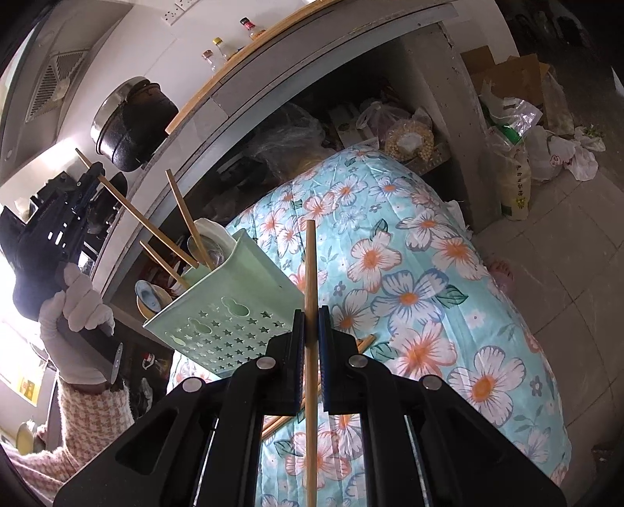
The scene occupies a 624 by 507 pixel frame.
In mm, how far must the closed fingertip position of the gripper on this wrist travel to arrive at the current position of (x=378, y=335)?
115

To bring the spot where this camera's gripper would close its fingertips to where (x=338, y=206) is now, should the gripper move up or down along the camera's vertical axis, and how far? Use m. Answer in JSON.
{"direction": "up", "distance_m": 0.113}

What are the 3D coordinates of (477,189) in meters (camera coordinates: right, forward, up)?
(0.500, 0.565, 0.204)

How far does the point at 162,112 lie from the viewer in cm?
50.2

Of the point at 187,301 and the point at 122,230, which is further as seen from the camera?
the point at 122,230

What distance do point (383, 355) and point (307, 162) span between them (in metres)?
0.598

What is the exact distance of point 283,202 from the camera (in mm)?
445

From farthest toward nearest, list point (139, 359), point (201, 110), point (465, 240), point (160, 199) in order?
point (139, 359) > point (160, 199) > point (201, 110) > point (465, 240)

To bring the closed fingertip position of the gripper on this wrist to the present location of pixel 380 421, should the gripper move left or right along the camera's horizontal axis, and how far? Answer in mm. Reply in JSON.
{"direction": "right", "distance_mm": 18}

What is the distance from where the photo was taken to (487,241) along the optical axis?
646 millimetres

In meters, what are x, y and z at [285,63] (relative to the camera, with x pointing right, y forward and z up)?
(-0.041, 0.311, 0.333)

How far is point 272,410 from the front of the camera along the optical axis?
0.067 m

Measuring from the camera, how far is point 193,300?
0.202 m

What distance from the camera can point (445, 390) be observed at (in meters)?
0.060

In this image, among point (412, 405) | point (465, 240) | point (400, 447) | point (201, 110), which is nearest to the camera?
point (400, 447)

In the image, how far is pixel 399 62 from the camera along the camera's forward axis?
401mm

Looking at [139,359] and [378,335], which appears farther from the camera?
[139,359]

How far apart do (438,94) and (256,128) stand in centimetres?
46.4

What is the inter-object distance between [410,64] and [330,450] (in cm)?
66.8

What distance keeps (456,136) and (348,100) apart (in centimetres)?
44.9

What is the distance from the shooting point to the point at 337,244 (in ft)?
1.026

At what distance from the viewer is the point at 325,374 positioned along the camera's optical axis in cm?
7.7

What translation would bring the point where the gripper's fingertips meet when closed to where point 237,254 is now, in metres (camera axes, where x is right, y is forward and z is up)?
(-0.058, 0.055, 0.039)

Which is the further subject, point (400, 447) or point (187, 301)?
point (187, 301)

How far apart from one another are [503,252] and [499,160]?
28.9cm

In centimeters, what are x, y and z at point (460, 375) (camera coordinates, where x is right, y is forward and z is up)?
(12.0, 14.6, -9.4)

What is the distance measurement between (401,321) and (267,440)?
0.647ft
